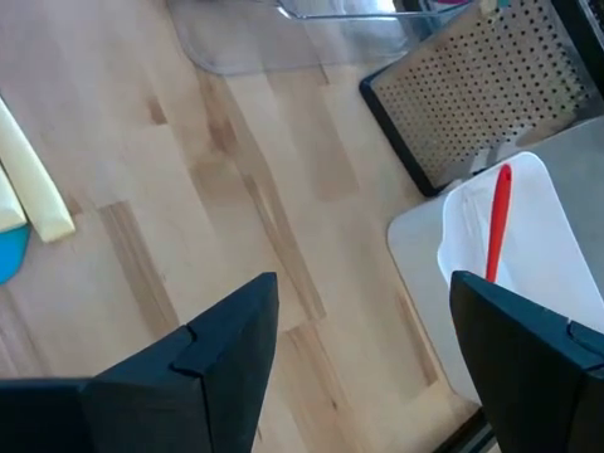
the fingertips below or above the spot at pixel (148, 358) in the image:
above
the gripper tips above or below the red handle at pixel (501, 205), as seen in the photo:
below
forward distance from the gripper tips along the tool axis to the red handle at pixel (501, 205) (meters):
0.255
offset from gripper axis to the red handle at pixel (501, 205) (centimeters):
right 13.8 and down 5.9
